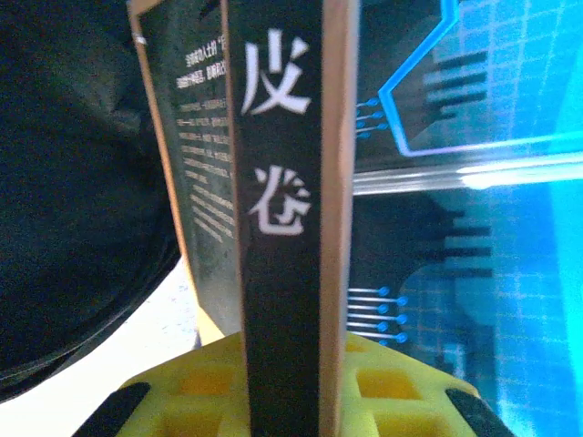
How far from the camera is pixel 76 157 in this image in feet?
0.671

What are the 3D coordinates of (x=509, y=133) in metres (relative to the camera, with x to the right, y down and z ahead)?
(0.397, -0.154, 0.639)

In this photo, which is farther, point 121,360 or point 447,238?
point 447,238

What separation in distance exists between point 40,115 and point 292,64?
0.649ft

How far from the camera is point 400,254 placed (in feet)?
2.556

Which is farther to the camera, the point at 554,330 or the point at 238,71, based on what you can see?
the point at 554,330

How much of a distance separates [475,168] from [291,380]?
2.645 feet

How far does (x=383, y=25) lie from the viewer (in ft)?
1.501

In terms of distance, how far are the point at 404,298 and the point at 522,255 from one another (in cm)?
23.7

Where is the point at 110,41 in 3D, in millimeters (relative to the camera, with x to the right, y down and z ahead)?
(-108, -106, 210)

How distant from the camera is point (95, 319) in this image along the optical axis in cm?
20.1

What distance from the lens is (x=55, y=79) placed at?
18.8cm

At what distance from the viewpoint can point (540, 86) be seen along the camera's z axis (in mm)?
527

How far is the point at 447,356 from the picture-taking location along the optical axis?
67.3 cm

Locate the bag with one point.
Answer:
(74, 201)

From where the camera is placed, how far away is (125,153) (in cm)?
24.1

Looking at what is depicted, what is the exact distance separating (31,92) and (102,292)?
0.379 feet

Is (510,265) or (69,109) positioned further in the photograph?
(510,265)
